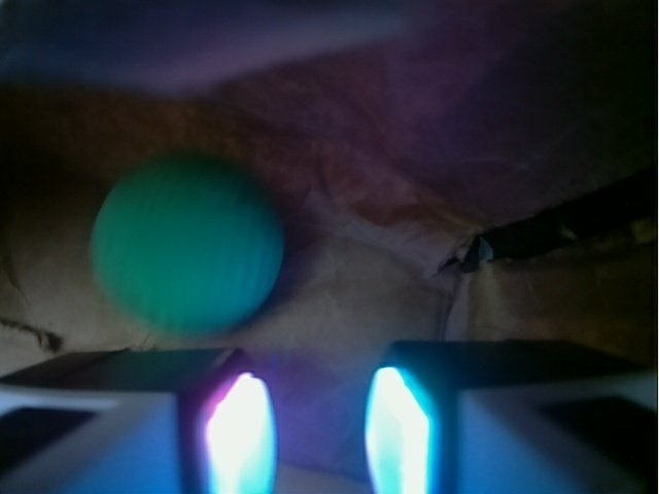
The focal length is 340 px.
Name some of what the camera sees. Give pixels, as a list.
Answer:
- green ball (187, 243)

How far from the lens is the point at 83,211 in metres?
0.09

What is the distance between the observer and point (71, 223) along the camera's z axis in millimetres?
91

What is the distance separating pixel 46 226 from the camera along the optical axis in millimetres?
91

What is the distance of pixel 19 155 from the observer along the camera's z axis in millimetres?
93

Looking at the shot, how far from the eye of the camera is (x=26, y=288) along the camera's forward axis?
86 mm

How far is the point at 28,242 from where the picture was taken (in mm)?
89

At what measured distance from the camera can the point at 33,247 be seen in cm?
8.9
